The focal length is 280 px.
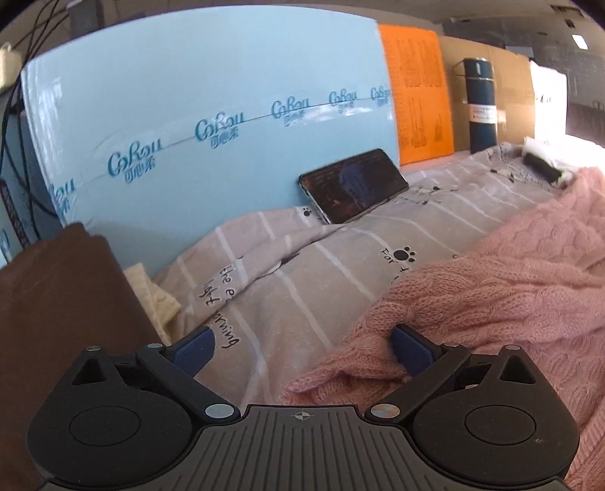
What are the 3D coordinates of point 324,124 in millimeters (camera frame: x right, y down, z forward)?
(25, -163, 312)

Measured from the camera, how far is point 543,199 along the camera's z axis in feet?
0.84

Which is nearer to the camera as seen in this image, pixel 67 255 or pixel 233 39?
pixel 67 255

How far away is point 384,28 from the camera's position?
36.7 cm

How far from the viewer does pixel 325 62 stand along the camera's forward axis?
0.931ft

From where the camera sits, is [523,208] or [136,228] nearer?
[136,228]

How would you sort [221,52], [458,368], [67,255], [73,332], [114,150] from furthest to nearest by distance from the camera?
[221,52] > [114,150] > [67,255] > [73,332] > [458,368]

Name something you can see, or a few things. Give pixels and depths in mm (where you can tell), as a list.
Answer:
- brown cushion (60,321)
- cream cloth (154,297): 176 mm

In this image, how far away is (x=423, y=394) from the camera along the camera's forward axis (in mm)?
66

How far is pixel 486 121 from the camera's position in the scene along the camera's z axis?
0.44 m

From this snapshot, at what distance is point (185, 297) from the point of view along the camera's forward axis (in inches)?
8.24

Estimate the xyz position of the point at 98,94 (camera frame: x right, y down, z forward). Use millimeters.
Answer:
(-169, -136, 156)

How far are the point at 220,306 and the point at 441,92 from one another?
1.866 feet

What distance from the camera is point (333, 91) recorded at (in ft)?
1.00

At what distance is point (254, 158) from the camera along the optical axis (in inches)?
10.63

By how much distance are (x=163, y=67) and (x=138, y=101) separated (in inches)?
1.53

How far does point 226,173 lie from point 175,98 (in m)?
0.09

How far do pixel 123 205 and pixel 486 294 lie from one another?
0.27m
